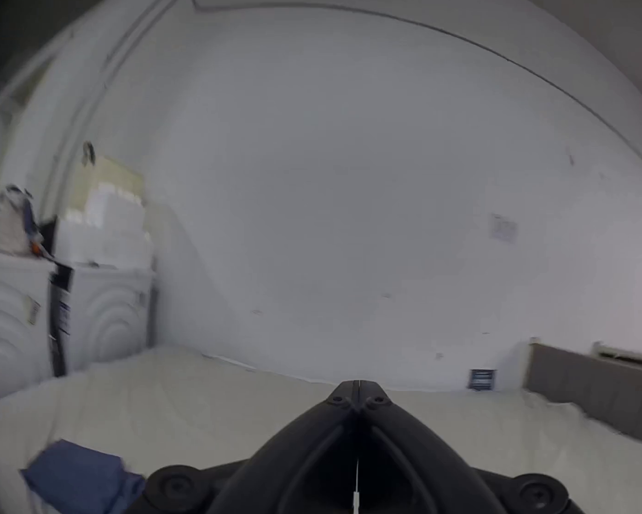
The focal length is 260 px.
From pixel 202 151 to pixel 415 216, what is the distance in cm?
130.4

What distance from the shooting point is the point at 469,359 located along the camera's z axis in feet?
3.946

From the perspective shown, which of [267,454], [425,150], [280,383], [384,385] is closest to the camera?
[267,454]

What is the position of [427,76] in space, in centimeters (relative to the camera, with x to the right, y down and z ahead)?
(68.0, -127.7, 143.6)

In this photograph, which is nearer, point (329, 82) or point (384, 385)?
point (384, 385)

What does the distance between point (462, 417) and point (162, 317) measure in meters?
1.590

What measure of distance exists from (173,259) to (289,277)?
69.7 cm

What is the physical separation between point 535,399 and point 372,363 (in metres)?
0.898

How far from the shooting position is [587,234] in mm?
1256

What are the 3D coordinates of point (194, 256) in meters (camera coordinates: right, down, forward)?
(-0.700, -0.009, 1.354)

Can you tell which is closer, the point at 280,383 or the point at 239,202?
the point at 280,383

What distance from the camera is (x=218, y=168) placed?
4.615ft

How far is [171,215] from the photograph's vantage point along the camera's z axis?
1.388 m

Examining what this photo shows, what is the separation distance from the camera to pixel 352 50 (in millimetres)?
1470

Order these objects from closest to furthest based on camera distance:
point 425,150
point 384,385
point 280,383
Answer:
point 280,383, point 384,385, point 425,150

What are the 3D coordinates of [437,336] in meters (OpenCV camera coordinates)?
(0.609, 0.419, 1.233)

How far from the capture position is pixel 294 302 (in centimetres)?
129.5

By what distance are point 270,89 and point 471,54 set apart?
5.320ft

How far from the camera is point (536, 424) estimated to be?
0.620 m

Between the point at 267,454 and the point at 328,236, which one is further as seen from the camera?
the point at 328,236

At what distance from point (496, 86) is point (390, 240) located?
1587 mm

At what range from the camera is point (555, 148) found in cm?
135.7

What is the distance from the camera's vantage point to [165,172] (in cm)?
142.3
